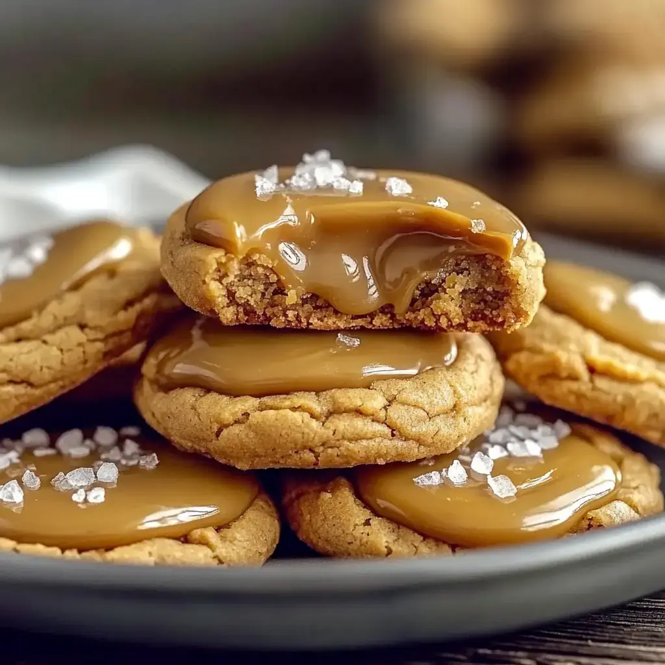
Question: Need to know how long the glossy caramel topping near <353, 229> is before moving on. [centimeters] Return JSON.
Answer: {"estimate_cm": 6.1}

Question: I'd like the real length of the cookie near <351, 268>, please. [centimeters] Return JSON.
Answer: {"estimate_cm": 6.9}

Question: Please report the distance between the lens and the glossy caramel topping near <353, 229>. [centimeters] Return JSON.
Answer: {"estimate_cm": 23.9}

